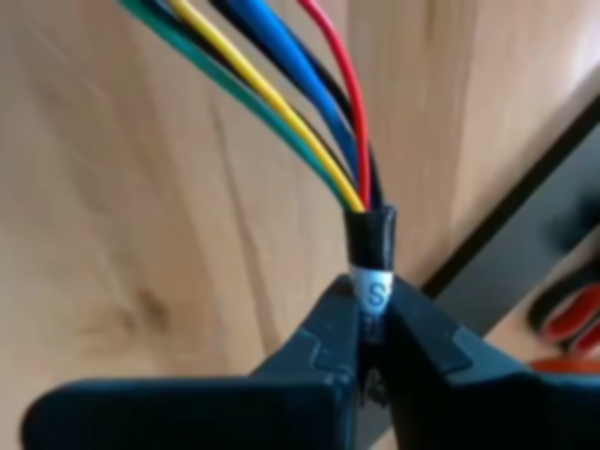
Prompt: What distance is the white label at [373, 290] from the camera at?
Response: about 0.084 metres

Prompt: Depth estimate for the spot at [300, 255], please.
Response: about 0.160 metres

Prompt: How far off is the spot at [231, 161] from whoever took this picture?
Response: about 0.133 metres

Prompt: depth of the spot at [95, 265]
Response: about 0.141 metres

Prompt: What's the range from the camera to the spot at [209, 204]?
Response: about 0.139 metres

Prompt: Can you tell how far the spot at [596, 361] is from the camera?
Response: about 0.253 metres

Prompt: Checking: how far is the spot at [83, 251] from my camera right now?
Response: about 0.137 metres

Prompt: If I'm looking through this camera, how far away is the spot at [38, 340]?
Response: about 0.152 metres

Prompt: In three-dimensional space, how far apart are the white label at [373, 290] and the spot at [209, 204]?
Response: about 0.074 metres

